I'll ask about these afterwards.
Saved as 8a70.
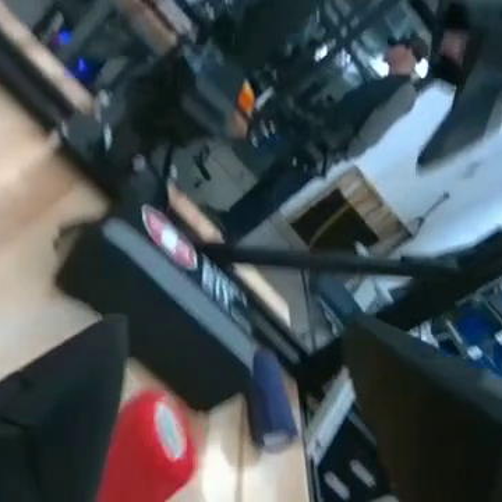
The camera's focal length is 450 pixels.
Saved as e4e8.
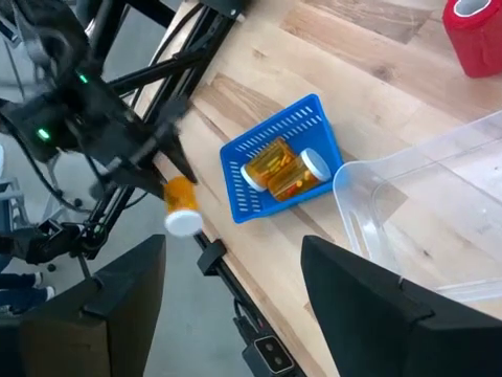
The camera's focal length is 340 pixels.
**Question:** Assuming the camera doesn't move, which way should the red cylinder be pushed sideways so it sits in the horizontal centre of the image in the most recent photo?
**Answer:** Left.

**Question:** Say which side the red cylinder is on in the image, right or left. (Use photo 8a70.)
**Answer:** Left.

